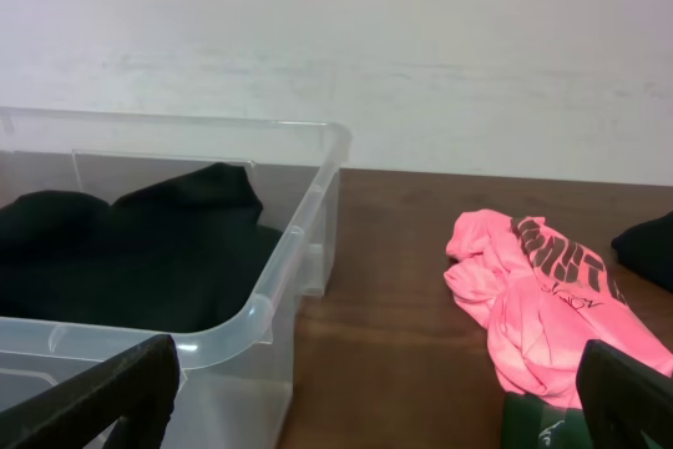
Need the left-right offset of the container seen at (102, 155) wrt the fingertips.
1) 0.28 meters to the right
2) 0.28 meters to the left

2) 0.28 meters to the left

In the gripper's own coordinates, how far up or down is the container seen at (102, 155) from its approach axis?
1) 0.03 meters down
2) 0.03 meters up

1) 0.03 meters down

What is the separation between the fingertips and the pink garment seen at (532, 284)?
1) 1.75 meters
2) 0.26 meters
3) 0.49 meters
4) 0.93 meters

2) 0.26 meters

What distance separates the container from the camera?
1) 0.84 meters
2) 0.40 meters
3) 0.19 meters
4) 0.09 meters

2) 0.40 meters

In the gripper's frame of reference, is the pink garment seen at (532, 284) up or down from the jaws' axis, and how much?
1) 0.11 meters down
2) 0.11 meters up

1) 0.11 meters down

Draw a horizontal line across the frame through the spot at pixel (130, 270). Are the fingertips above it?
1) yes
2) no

2) no

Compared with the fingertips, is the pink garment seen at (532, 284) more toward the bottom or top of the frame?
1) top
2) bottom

1) top

